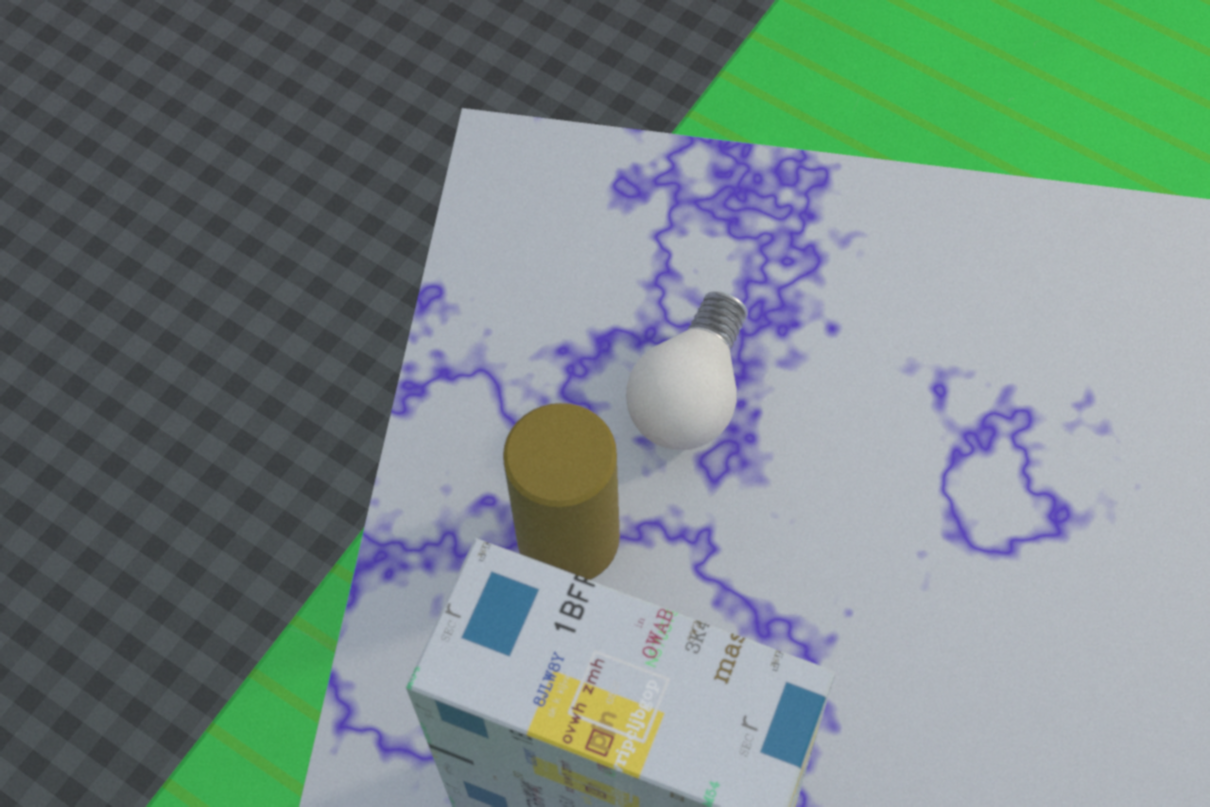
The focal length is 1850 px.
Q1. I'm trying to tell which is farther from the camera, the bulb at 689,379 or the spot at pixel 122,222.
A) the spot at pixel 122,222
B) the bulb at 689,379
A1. A

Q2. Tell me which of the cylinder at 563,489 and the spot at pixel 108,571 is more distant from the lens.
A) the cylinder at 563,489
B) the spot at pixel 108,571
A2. B

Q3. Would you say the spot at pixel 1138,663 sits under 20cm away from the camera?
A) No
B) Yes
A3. A

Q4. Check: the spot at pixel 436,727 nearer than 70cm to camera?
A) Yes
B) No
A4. A

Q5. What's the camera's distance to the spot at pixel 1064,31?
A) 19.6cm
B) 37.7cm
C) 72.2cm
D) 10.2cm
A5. C

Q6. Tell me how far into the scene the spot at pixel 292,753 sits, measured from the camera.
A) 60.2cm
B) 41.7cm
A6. A

